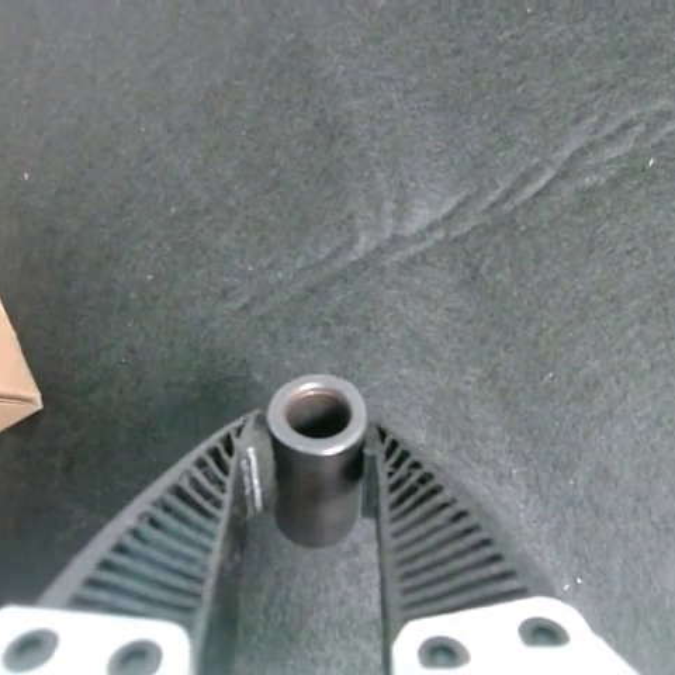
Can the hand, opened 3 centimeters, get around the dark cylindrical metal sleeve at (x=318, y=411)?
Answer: yep
